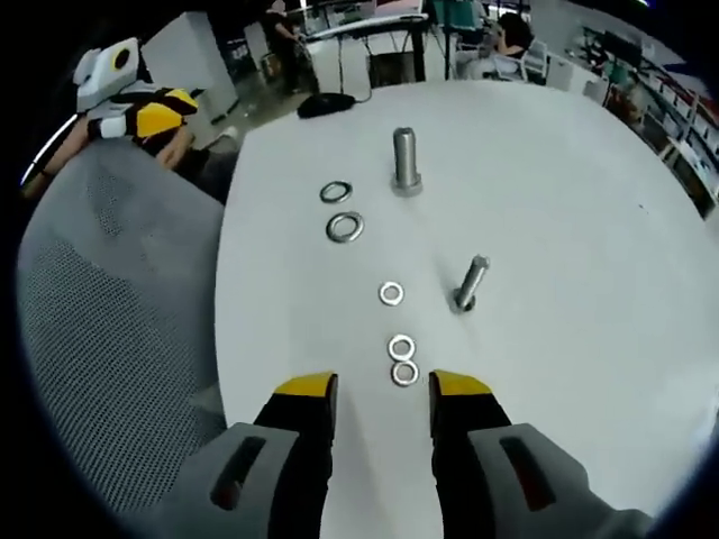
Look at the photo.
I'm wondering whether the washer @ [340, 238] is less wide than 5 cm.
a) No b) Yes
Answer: b) Yes
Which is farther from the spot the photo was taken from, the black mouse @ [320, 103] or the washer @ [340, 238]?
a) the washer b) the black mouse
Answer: b) the black mouse
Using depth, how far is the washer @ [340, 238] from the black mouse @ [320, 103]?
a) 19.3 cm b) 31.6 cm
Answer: b) 31.6 cm
